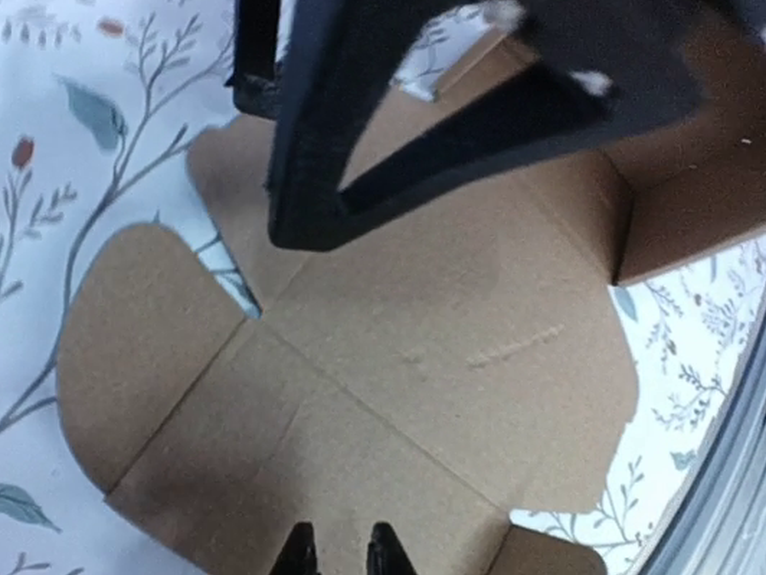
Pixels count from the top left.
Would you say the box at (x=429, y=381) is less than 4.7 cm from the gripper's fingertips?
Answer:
no
